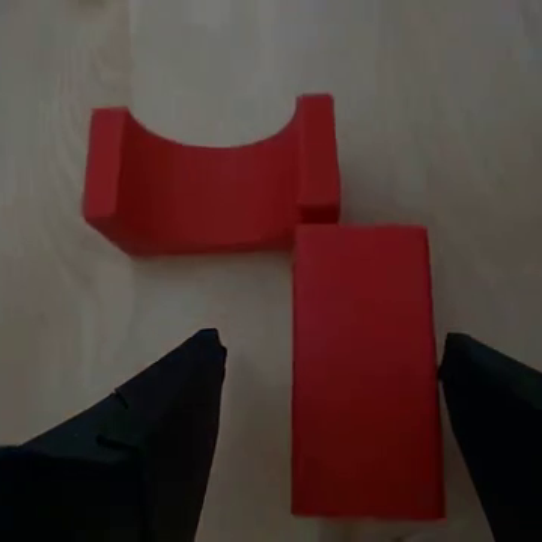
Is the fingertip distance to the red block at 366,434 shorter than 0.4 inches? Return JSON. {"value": false}
